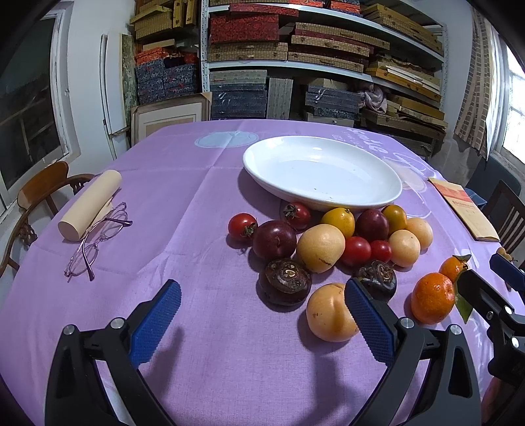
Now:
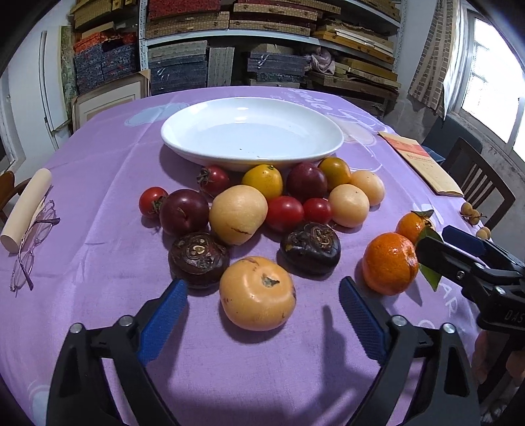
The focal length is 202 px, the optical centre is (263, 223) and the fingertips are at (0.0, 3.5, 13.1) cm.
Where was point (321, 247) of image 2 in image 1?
[383, 281]
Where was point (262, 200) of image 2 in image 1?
[343, 239]
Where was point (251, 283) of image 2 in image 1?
[337, 303]
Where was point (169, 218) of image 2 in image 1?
[264, 244]
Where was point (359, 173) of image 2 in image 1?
[413, 220]
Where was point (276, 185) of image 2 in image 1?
[351, 227]
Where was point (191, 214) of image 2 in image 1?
[283, 243]
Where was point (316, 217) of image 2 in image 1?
[380, 256]
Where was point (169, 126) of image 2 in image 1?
[250, 157]
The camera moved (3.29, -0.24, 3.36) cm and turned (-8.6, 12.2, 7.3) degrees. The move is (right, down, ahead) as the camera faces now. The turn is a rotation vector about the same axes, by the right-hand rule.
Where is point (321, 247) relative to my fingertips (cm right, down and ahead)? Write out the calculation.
Match in image 1: (383, 281)
Lens distortion: too large to triangulate
Depth ≈ 13.6 cm
Right of the camera = (x - centre x) · depth / focal length = (321 - 263) · 13.6 / 202 = 3.9 cm
Down from the camera = (y - centre y) · depth / focal length = (247 - 223) · 13.6 / 202 = 1.6 cm
Offset = (right, down, depth) - fingertips = (3.9, 1.6, 13.6) - (0.0, 3.5, 13.1) = (3.9, -1.9, 0.5) cm
Between the fingers? maybe
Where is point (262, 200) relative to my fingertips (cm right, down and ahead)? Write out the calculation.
Match in image 1: (343, 239)
Lens distortion: too large to triangulate
Depth ≈ 14.4 cm
Right of the camera = (x - centre x) · depth / focal length = (262 - 263) · 14.4 / 202 = -0.1 cm
Down from the camera = (y - centre y) · depth / focal length = (200 - 223) · 14.4 / 202 = -1.6 cm
Offset = (right, down, depth) - fingertips = (-0.1, -1.6, 14.4) - (0.0, 3.5, 13.1) = (-0.1, -5.1, 1.3) cm
Between the fingers? no
